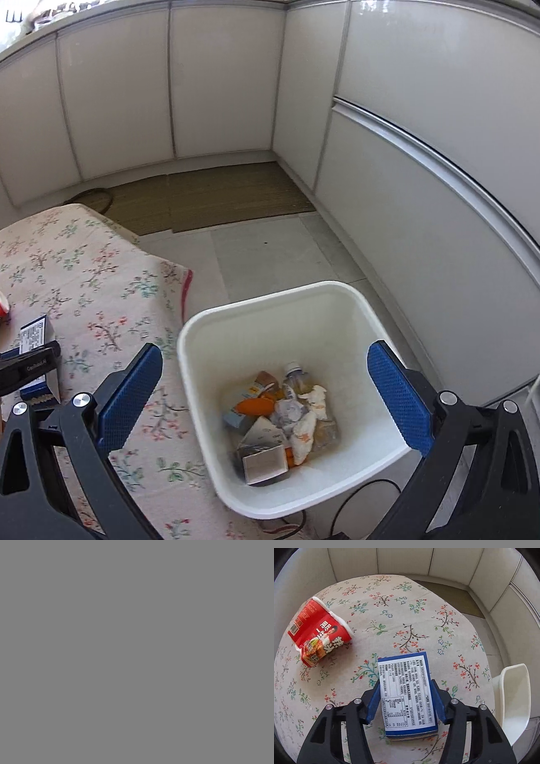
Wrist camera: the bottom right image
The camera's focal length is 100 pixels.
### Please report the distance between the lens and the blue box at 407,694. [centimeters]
approx. 10.2 centimeters

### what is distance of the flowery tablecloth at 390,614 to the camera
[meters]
approx. 0.172 meters

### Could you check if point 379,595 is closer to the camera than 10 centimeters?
no

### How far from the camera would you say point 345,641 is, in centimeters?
approx. 11.9 centimeters

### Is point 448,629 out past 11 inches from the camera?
no

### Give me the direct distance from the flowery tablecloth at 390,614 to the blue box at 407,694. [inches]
approx. 5.4 inches

